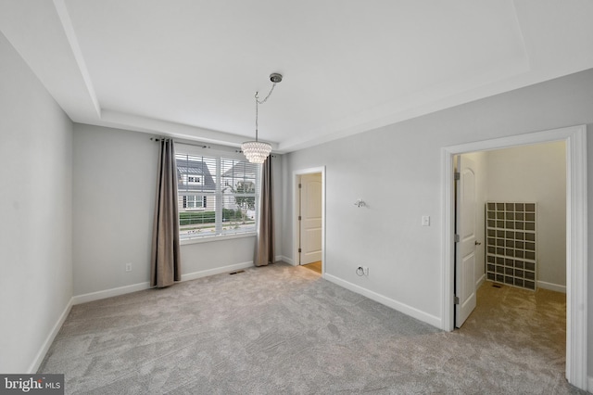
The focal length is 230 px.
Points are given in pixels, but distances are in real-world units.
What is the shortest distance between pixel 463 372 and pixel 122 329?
350cm

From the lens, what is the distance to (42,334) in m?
2.21

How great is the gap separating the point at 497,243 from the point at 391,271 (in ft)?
8.27

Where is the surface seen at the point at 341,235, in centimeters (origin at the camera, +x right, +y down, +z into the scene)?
(77, 65, 404)

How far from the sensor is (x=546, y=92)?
2027 millimetres

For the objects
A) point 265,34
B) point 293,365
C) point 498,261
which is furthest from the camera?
point 498,261

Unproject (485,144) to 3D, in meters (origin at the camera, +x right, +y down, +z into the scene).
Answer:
(1.91, -0.54, 2.36)

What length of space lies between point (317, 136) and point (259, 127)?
996mm

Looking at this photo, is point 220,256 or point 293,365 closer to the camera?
point 293,365

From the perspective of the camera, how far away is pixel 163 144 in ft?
12.8

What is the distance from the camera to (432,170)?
2.80m

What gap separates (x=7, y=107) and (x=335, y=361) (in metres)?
3.23

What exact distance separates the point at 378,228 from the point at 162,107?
341 cm

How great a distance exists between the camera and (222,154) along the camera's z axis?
4676mm

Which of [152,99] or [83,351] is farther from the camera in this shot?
[152,99]

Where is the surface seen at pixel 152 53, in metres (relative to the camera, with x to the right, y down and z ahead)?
(-1.20, -1.20, 1.96)

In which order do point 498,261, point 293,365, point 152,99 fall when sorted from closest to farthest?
point 293,365 → point 152,99 → point 498,261

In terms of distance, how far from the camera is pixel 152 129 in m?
3.60

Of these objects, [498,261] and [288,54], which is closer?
[288,54]

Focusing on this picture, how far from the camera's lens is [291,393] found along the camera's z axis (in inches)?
71.5

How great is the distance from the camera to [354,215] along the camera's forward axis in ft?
12.4

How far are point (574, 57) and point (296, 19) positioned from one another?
2138mm

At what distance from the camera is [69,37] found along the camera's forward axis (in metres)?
1.59
